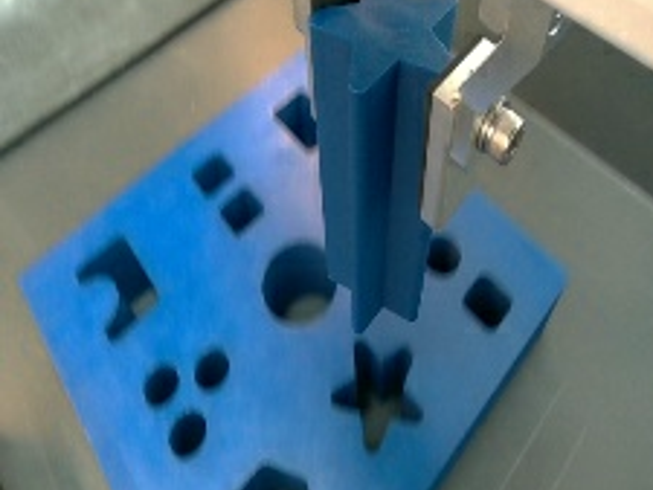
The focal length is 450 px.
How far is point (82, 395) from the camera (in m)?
0.232
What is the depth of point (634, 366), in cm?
28.2
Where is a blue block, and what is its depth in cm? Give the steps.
Location: (195, 346)
Opposite edges: (90, 220), (434, 487)
Size in the image = sqrt((434 - 90)**2 + (487 - 220)**2) = 435 px
True size ~ 23.5 cm
Distance from the camera = focal length * true size / size in the image = 450 * 23.5 / 435 = 24.3 cm
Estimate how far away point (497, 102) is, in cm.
10.7
